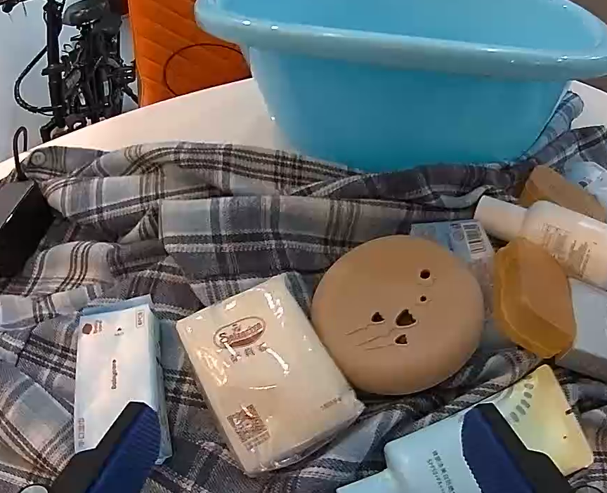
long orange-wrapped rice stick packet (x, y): not in view
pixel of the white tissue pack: (267, 373)
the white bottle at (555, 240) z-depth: 202 mm
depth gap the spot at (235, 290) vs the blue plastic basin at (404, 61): 39 mm
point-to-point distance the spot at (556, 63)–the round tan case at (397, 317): 145 mm
